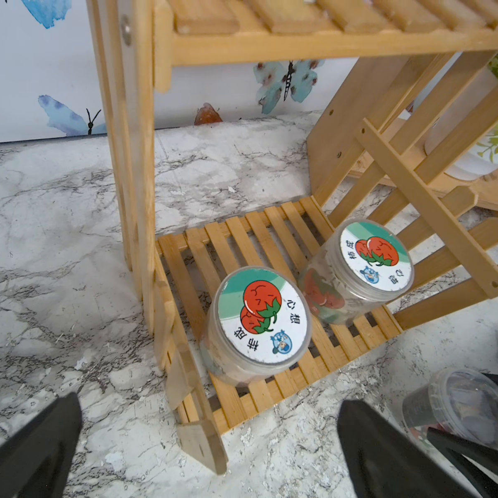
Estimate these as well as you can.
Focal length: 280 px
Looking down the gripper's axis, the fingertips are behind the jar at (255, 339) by 10.0 cm.
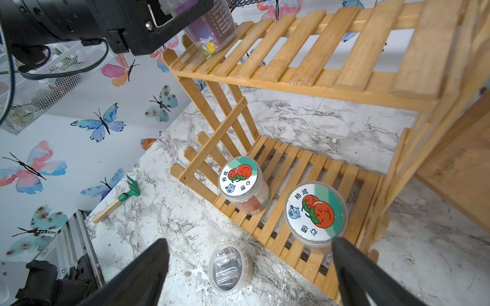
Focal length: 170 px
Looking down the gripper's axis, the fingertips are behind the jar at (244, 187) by 18.0 cm.
